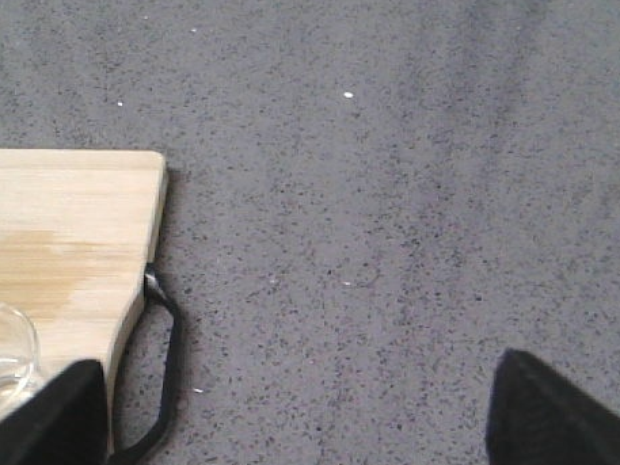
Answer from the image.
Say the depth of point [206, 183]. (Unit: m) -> 0.390m
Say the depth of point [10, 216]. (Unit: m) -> 0.343m
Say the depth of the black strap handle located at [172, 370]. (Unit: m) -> 0.295m
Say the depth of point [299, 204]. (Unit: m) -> 0.380m
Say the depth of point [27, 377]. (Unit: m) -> 0.280m
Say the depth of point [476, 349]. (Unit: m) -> 0.318m
